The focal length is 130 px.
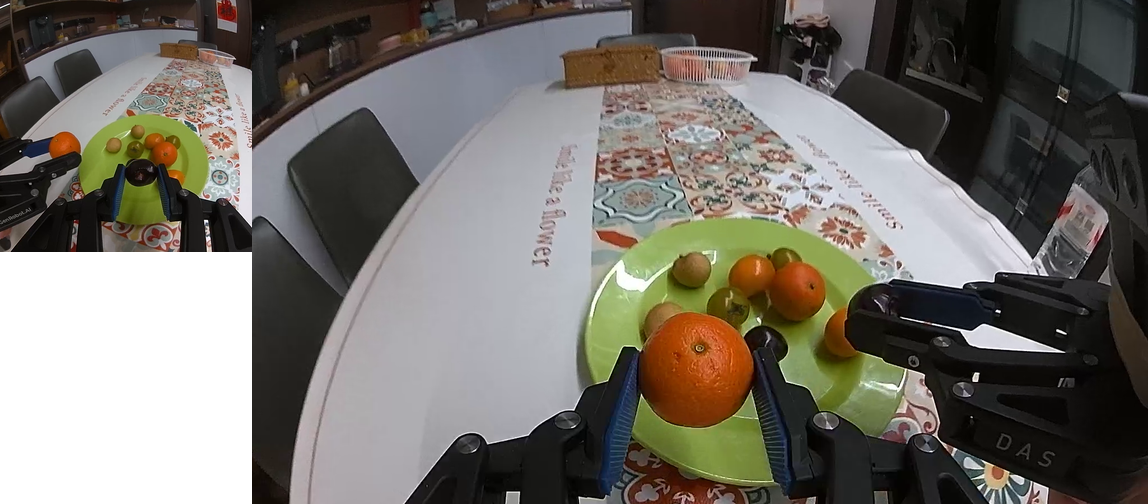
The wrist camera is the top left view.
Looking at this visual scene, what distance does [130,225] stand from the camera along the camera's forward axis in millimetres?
146

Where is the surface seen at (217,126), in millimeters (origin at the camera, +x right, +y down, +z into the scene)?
(212, -1, 256)

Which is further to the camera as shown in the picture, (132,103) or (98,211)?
(132,103)

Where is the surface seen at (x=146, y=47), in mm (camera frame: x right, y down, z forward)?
(262, -1134, 1673)

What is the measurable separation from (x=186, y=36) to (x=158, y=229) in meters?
1.895

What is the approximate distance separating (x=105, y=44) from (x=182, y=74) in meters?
1.063

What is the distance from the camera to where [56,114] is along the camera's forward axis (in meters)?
0.424

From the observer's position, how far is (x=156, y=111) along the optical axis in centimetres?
33.1

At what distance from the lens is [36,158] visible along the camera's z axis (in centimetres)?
27.7

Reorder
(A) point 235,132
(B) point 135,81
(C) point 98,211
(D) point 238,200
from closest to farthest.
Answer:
(C) point 98,211
(D) point 238,200
(A) point 235,132
(B) point 135,81

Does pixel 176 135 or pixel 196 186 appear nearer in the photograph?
pixel 196 186

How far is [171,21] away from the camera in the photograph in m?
1.388

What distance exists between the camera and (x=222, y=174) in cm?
17.0

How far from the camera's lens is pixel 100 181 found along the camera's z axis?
199 mm

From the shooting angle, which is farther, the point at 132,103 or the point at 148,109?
the point at 132,103

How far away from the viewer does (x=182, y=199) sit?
0.068 metres

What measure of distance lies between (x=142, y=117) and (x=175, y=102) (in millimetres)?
129

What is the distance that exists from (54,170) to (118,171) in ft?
0.198

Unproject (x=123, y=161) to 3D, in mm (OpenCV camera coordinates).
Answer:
(-5, 61, 229)

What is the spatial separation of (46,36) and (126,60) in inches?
41.69

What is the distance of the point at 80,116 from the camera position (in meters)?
0.378

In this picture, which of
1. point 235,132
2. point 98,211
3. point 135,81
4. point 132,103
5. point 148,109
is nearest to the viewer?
point 98,211

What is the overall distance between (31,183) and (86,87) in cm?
53.0
